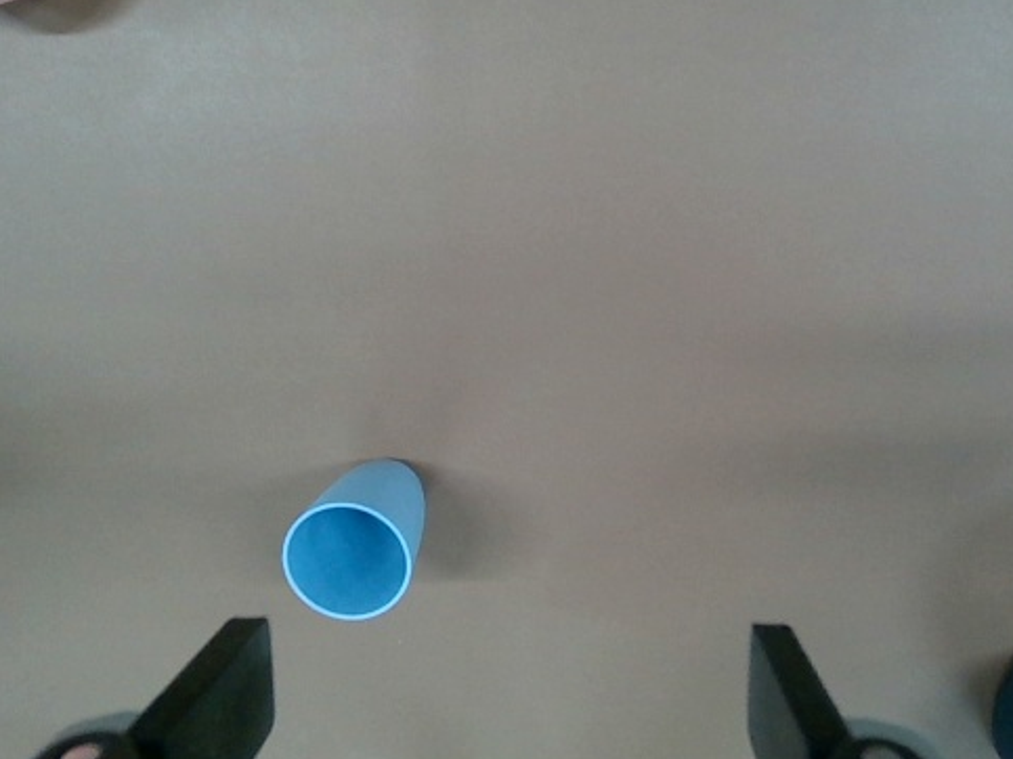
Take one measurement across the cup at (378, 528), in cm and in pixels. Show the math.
Actual size ≈ 10.4 cm
Endpoints: (305, 602), (420, 487)
Size in the image = √((420 − 305)² + (602 − 487)²) = 163 px
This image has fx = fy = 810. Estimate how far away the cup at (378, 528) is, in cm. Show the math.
Distance = focal length × actual size ÷ size in the image = 810 × 10.4 ÷ 163 = 51.7 cm
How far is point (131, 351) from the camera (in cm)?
56.9
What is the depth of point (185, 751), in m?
0.12
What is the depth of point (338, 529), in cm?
55.8
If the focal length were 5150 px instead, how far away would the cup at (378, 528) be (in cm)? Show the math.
Distance = focal length × actual size ÷ size in the image = 5150 × 10.4 ÷ 163 = 328.6 cm
